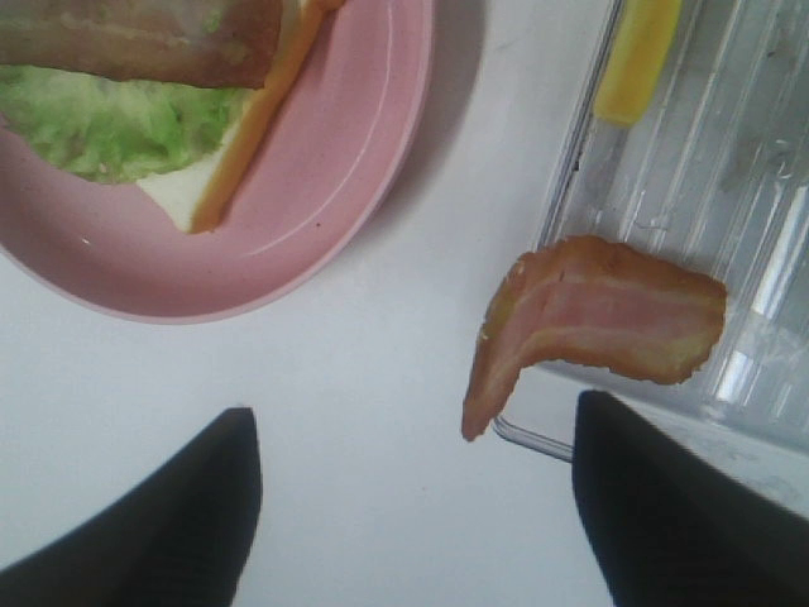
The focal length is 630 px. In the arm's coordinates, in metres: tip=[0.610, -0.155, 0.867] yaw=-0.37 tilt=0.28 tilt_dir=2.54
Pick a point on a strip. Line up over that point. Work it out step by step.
Strip: at (594, 302)
Going straight down, the gripper lands at: (487, 270)
Offset right in the image ~ 0.037 m
Offset up in the image ~ -0.003 m
Image right, in the arm's axes = (cos(yaw), sin(yaw)) = (cos(-0.37), sin(-0.37)) = (0.932, -0.362)
Image up, in the arm's axes = (-sin(yaw), cos(yaw)) = (0.362, 0.932)
Move = offset right * image right + offset up * image up = 0.037 * (0.932, -0.362) + (-0.003) * (0.362, 0.932) = (0.033, -0.016) m
Goal = tip + move = (0.610, -0.155) + (0.033, -0.016) = (0.643, -0.171) m
Distance to move = sqrt(0.033**2 + (-0.016)**2) = 0.037 m
Lined up before moving (within 0.02 m)? 0.037 >= 0.02, so no
